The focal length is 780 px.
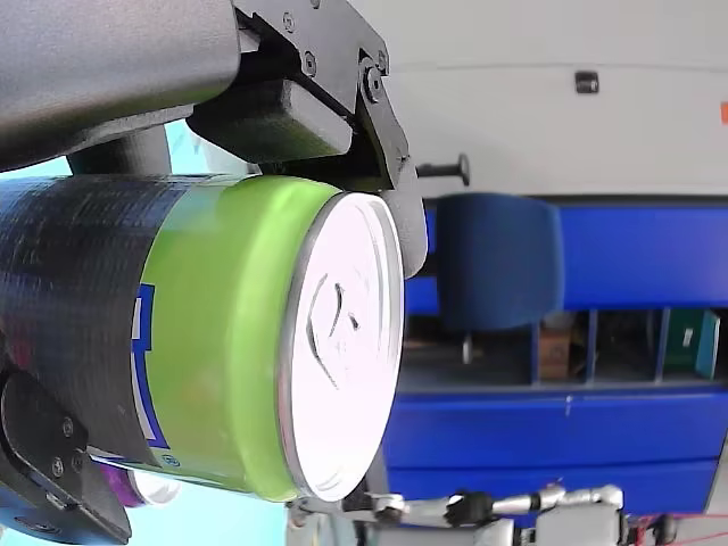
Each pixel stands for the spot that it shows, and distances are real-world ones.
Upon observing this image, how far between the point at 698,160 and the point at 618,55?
474mm

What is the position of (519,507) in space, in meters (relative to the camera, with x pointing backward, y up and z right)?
(-2.181, -0.593, 0.637)

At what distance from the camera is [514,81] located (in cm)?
230.4

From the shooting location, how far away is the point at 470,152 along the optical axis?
8.159 ft

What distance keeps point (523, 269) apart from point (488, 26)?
78.6cm

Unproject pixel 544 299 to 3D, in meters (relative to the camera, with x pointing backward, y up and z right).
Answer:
(-2.334, 0.039, 0.744)

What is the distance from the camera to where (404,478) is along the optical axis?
3.515 meters

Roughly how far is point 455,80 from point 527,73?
243mm

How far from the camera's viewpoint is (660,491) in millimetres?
3186

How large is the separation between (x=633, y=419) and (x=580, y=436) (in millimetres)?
257

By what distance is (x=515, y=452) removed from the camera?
3264 mm

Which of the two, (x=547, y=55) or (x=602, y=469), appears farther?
(x=602, y=469)

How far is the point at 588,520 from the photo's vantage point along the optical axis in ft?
6.831

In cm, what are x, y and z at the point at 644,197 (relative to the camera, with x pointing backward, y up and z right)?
(-239.8, 39.9, 116.5)

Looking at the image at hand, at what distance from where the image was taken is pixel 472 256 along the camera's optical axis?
2323mm

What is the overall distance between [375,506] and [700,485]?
1.817 m

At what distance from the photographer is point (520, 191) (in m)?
2.516

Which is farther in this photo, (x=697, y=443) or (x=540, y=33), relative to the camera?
(x=697, y=443)

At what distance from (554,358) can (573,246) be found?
0.614 metres

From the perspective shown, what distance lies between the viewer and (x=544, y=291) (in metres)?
2.332
